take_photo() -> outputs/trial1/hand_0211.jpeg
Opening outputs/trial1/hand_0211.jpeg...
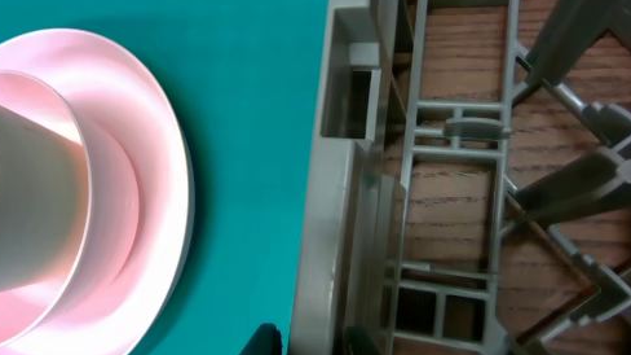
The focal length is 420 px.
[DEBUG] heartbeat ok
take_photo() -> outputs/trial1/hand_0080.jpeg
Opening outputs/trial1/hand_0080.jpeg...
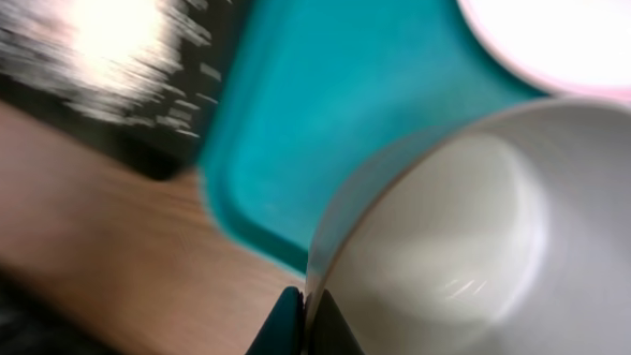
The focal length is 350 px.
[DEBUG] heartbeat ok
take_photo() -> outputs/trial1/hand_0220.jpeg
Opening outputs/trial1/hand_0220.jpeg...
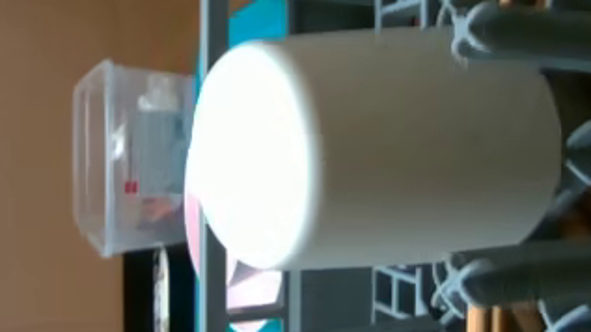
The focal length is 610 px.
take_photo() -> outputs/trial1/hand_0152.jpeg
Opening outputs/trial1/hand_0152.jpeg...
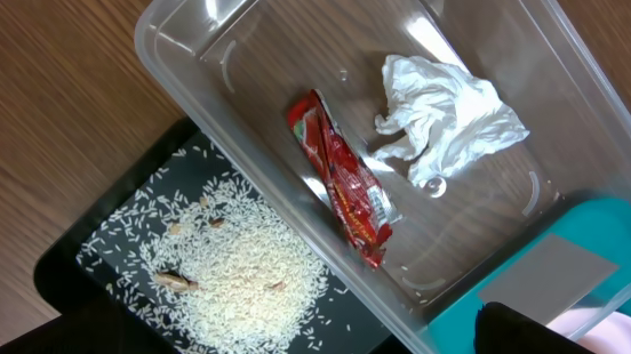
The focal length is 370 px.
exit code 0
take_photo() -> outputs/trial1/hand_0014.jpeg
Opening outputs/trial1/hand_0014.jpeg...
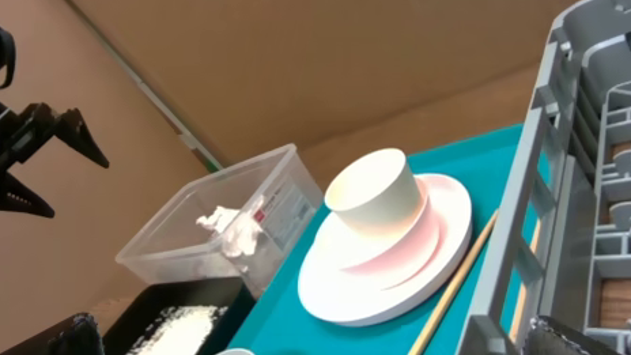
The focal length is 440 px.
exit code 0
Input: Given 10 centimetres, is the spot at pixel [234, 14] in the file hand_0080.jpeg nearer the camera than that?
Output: No
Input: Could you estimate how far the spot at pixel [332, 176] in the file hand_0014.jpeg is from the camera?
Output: Its depth is about 69.5 centimetres.
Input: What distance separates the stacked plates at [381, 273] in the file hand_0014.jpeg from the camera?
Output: About 36.2 centimetres.
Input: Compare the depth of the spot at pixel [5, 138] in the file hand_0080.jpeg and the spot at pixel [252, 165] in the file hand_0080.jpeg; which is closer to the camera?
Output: That would be the spot at pixel [252, 165] in the file hand_0080.jpeg.
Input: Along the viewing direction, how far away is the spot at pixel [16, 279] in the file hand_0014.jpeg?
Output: Around 82.8 centimetres.
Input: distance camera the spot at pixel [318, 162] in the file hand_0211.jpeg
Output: Its depth is about 8.8 centimetres.
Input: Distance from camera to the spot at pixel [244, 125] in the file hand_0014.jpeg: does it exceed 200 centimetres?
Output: No
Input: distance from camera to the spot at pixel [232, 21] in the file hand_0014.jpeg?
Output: About 77.5 centimetres from the camera.
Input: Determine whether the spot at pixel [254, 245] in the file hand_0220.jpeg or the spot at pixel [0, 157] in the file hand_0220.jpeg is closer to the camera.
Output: The spot at pixel [254, 245] in the file hand_0220.jpeg is in front.
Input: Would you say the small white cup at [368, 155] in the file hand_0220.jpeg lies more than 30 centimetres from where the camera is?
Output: No
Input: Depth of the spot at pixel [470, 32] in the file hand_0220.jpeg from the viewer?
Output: Roughly 12.1 centimetres from the viewpoint.
